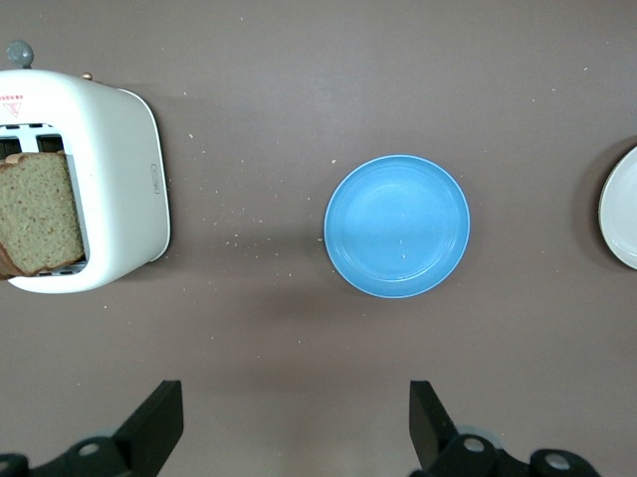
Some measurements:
**To grab the toaster, should the gripper move toward the right or left side of the image?**
left

**Turned upside down, would this picture show the toaster on the gripper's left?**
no

